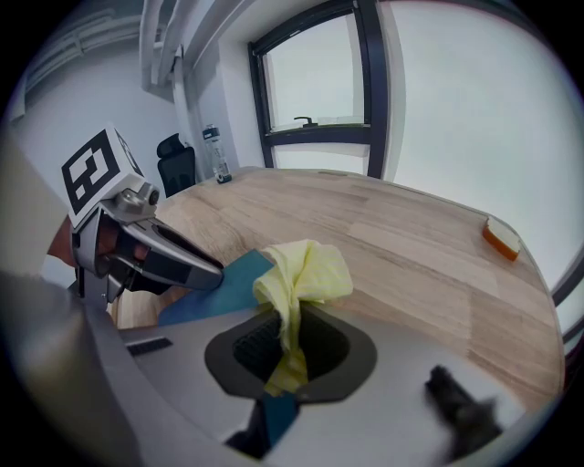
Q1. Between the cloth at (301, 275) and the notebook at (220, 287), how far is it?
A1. 9.4 cm

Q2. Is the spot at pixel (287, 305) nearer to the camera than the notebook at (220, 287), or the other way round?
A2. the spot at pixel (287, 305)

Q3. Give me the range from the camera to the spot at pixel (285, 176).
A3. 50.6 cm

